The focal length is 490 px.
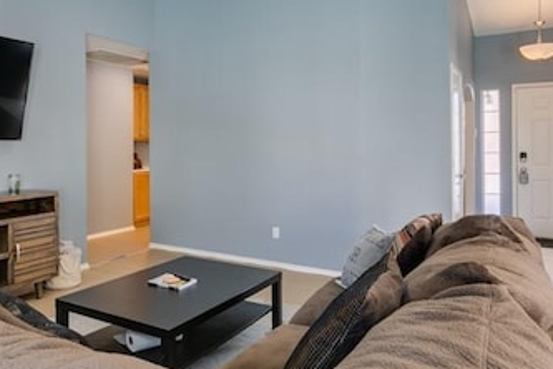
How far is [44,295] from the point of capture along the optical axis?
3.76 m

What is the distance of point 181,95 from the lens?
5228 millimetres

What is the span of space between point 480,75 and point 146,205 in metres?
5.27

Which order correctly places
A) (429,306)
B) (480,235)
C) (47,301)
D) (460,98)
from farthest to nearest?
(460,98), (47,301), (480,235), (429,306)

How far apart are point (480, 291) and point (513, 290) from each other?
163mm

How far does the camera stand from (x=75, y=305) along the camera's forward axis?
7.63 ft

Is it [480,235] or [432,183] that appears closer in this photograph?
[480,235]

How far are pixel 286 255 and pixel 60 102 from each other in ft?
8.44

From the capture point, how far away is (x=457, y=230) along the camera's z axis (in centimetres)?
198

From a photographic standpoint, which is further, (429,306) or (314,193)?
(314,193)

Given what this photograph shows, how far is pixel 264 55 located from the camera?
479cm

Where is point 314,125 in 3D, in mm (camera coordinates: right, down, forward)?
(328, -562, 4643)

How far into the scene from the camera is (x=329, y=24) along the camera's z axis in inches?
177

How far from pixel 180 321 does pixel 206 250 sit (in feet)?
10.0

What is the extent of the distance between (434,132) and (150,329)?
3362 mm

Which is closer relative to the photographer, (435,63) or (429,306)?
(429,306)

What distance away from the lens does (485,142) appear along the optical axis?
769 cm

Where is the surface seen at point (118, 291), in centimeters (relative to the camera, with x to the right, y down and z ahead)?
(-84, 56, 255)

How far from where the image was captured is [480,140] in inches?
302

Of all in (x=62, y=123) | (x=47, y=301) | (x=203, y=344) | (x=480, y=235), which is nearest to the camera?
(x=480, y=235)

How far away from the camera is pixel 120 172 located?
6.40 meters

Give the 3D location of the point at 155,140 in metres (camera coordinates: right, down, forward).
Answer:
(-1.39, -0.50, 5.42)

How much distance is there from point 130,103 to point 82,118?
201cm
